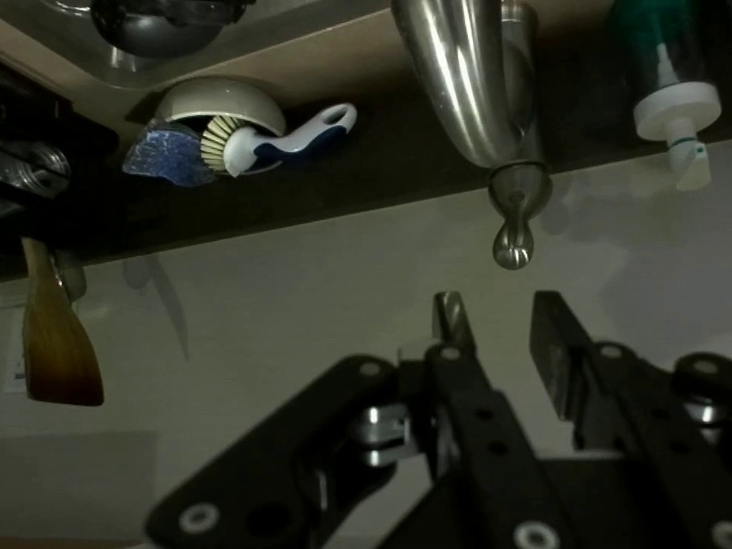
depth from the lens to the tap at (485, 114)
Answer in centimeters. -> 27.8 centimeters
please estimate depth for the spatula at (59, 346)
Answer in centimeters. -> 52.8 centimeters
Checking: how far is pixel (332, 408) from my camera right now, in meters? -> 0.108 meters
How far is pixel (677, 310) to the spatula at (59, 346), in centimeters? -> 54.7 centimeters
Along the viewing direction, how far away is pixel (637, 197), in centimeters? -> 49.0 centimeters
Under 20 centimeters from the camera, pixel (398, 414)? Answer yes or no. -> Yes
